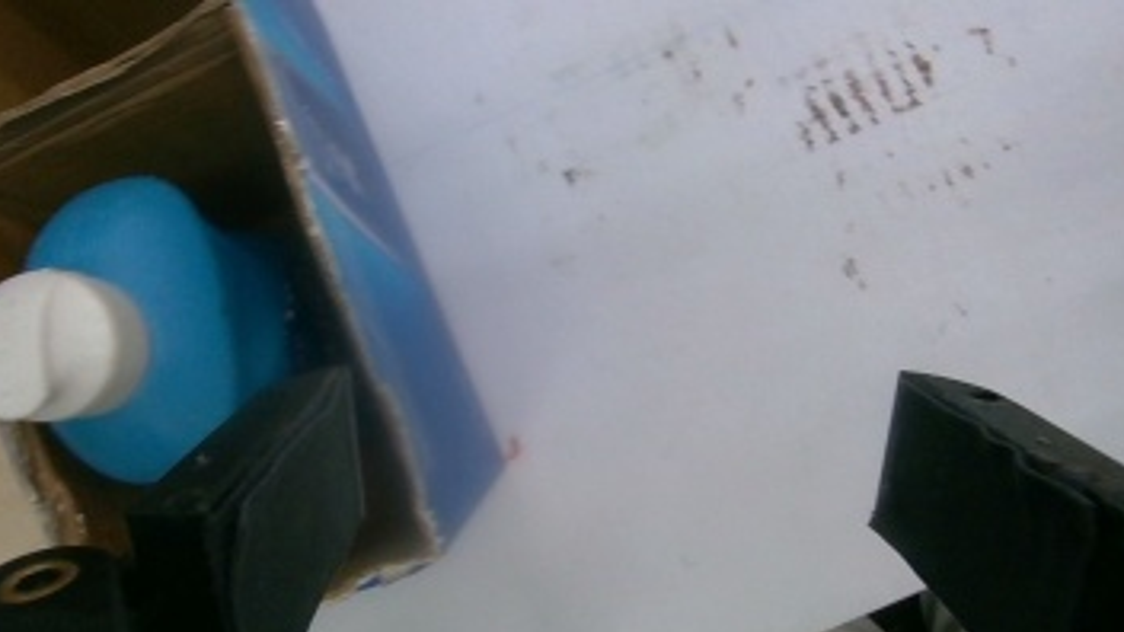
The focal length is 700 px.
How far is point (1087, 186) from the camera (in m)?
0.339
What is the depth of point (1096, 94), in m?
0.338
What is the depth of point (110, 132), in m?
0.199
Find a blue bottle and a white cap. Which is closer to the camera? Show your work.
Blue bottle: at (177, 330), depth: about 16.9 cm
White cap: at (49, 339), depth: about 14.0 cm
Comparison: 14.0 < 16.9
Answer: white cap
